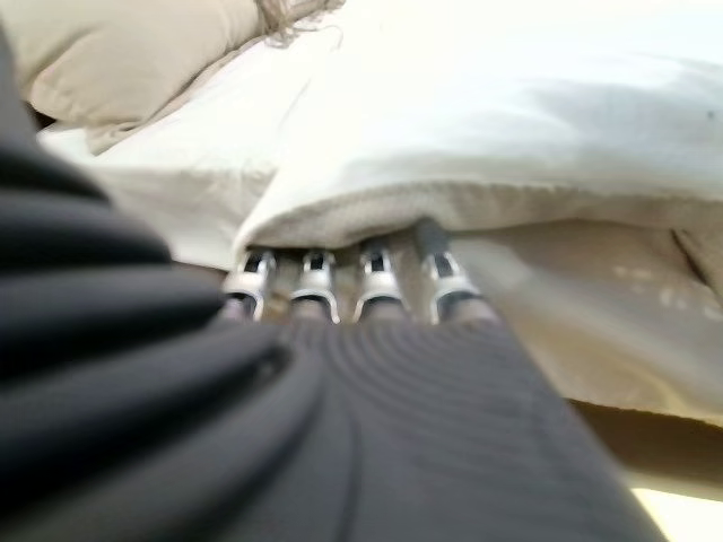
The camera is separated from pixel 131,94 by 477 mm.
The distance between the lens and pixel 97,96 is 477 mm.
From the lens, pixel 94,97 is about 477 mm away.
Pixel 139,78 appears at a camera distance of 478 mm.
